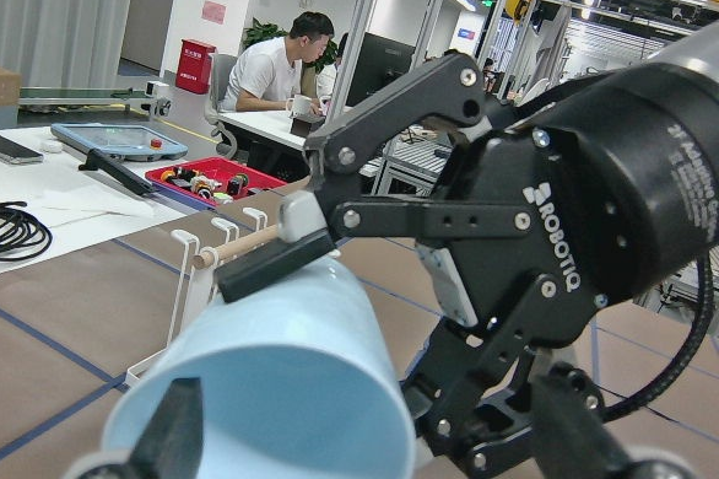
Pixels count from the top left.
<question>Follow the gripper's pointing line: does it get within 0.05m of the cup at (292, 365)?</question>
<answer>yes</answer>
